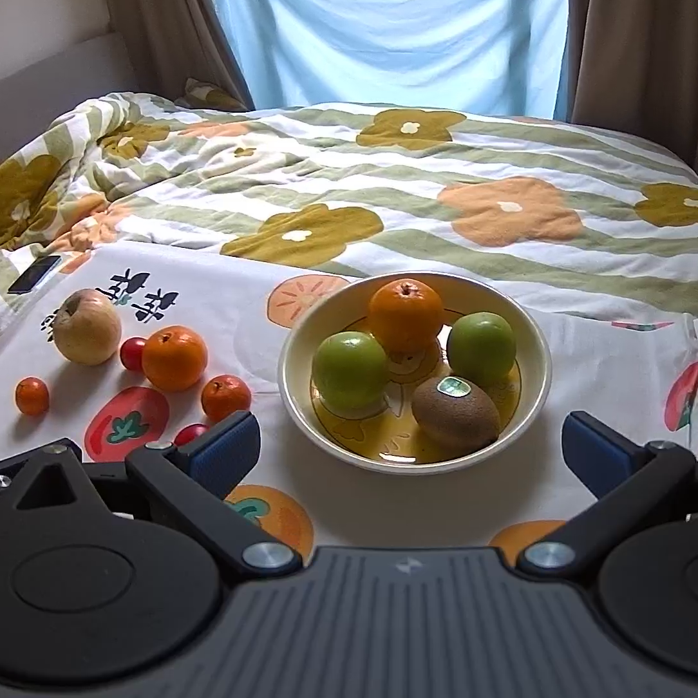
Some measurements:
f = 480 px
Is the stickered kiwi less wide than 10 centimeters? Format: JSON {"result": true}
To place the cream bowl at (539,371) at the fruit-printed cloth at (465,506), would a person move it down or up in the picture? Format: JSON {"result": "down"}
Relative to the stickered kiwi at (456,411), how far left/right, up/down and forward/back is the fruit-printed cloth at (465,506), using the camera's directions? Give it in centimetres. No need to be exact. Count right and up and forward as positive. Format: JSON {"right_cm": 1, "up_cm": -6, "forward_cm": -1}
